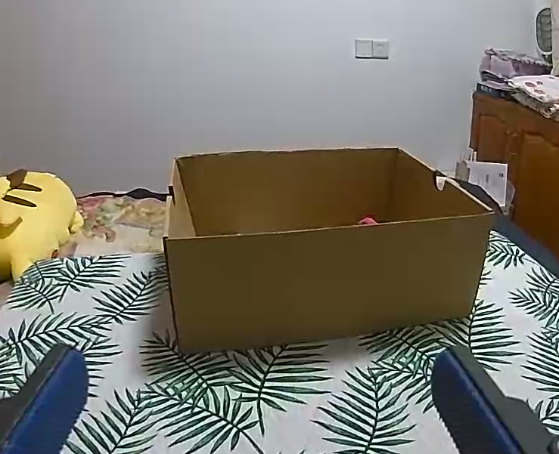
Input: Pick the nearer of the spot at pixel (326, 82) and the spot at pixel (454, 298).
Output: The spot at pixel (454, 298).
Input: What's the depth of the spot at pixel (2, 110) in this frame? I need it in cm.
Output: Approx. 194 cm.
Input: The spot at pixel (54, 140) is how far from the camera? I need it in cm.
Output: Approx. 205 cm.
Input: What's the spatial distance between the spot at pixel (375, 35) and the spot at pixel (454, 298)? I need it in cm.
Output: Approx. 195 cm.
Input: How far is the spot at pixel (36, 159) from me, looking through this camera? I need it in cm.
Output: Approx. 207 cm.
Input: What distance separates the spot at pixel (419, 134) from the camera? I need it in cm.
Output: Approx. 236 cm.
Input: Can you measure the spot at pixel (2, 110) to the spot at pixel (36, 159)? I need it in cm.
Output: Approx. 31 cm.
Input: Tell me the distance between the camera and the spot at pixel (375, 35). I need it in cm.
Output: Approx. 210 cm.
